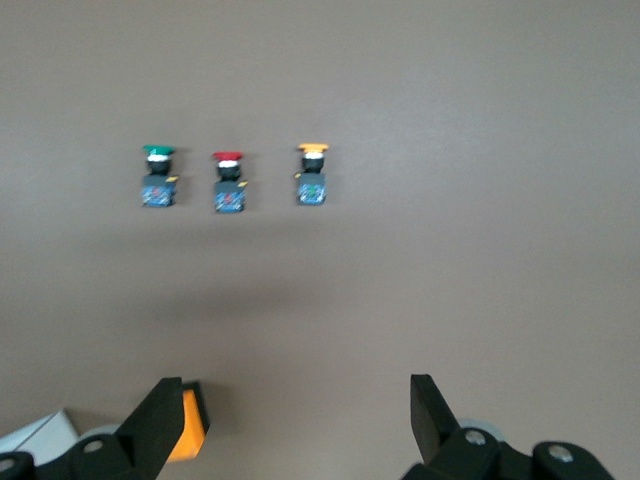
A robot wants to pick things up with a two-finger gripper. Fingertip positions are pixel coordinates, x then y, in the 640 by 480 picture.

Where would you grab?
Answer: [[142, 175], [184, 179]]

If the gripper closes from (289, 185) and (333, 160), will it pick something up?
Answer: Yes

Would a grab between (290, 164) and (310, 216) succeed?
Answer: Yes

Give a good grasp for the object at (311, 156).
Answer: [[289, 173], [332, 176]]

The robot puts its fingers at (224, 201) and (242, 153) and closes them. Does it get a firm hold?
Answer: No

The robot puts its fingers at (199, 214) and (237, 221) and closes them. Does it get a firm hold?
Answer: No

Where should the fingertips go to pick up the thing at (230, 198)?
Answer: [[211, 182], [254, 182]]

